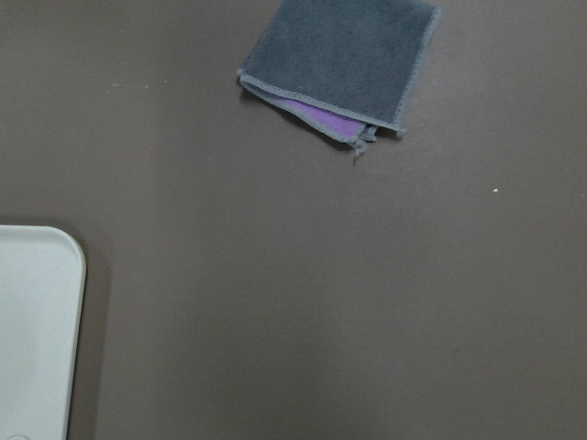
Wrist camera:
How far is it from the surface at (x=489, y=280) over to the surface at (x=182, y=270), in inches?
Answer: 9.0
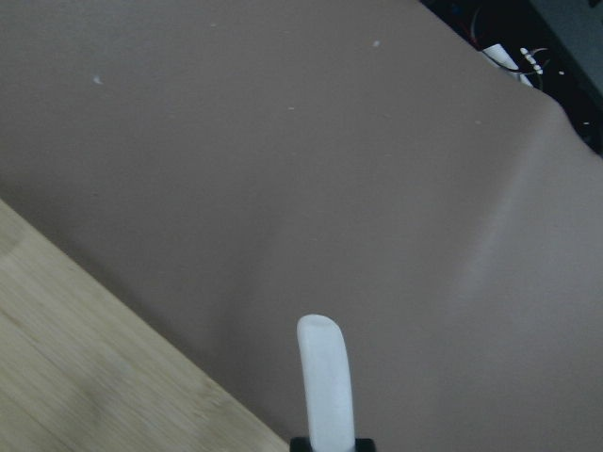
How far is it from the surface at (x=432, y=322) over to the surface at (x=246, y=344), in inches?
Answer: 5.1
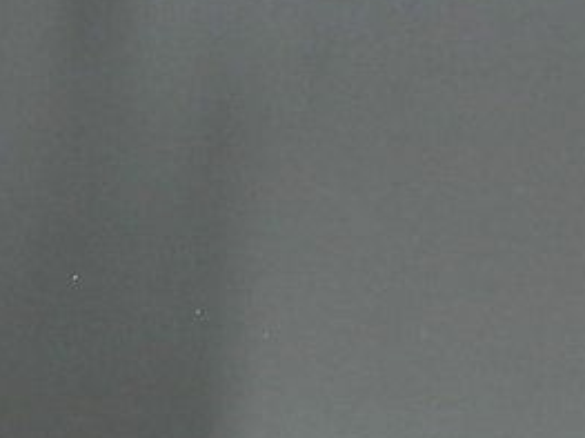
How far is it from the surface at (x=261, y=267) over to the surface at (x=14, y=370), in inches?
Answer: 3.2
